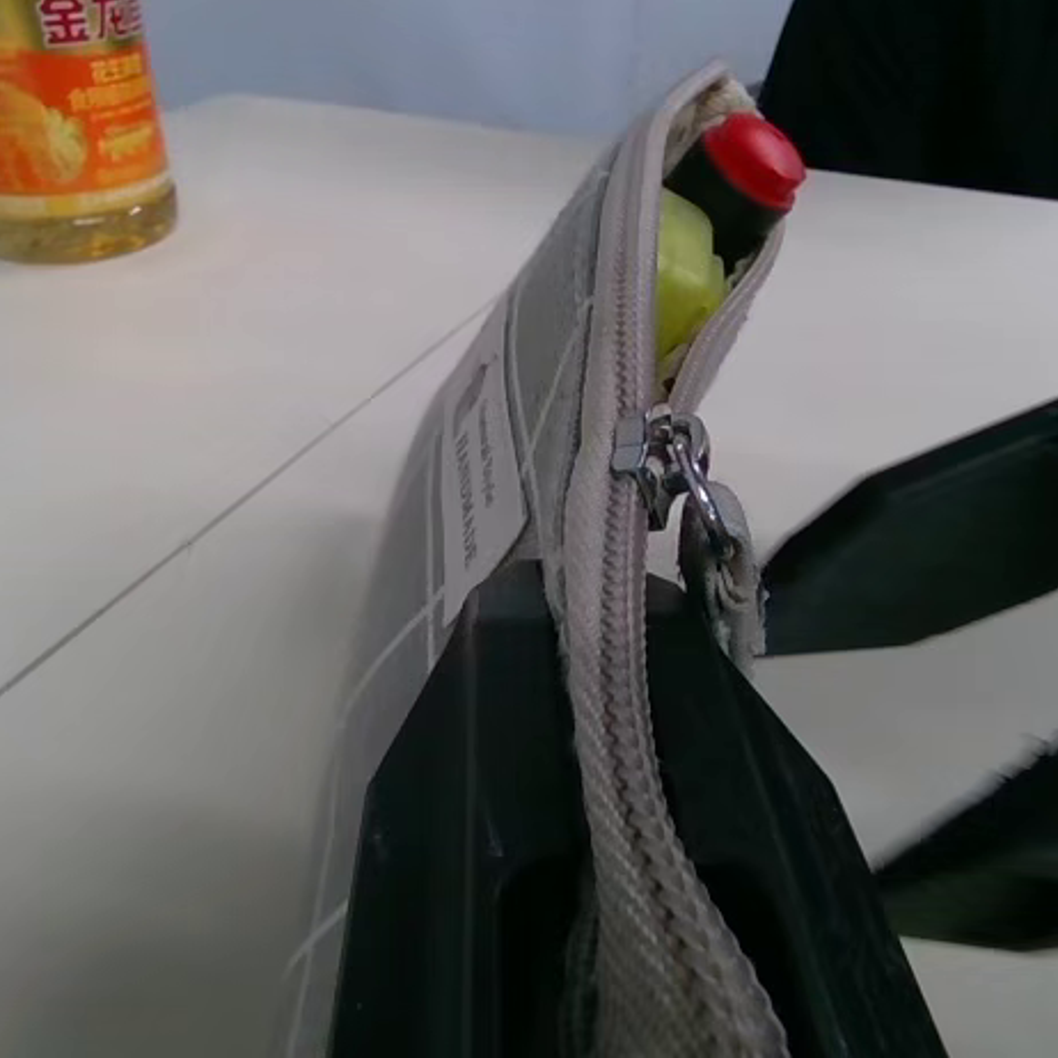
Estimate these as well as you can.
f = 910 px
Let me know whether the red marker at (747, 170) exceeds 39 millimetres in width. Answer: no
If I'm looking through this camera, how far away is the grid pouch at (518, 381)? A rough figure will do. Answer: That's 12 centimetres.
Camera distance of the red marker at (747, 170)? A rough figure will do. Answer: About 13 centimetres from the camera.
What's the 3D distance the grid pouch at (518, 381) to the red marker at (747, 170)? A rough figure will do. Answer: Roughly 5 centimetres in a straight line.
